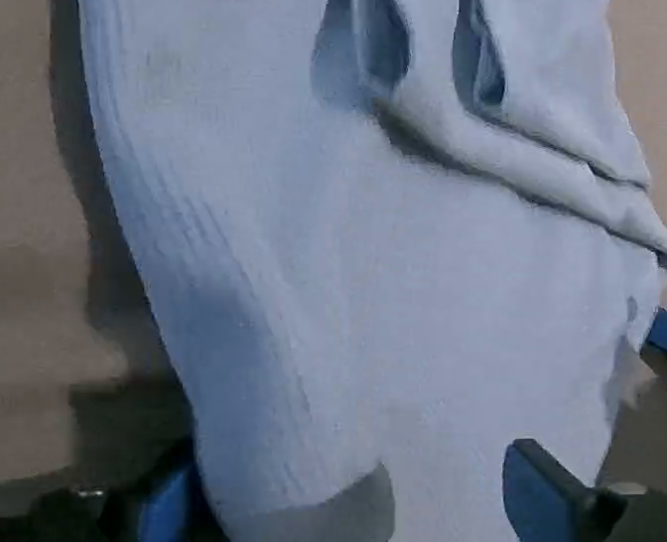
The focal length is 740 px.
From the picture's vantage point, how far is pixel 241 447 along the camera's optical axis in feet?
0.472

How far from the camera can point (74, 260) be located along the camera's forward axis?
0.146m

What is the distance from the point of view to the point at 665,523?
0.088 metres

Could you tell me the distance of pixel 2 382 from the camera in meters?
0.129

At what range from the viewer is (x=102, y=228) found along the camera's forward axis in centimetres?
15.2

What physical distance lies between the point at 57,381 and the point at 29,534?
2.07 inches

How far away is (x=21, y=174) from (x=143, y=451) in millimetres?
63

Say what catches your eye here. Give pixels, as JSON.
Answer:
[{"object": "light-blue knit garment", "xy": [341, 223]}]

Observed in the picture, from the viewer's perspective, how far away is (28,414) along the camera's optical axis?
0.131m

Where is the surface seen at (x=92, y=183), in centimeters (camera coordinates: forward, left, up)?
(15.2, 5.2, 1.9)

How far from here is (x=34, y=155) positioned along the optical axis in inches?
5.63

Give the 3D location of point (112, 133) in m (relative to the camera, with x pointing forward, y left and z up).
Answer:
(0.145, 0.045, 0.028)

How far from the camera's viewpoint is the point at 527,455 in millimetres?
129
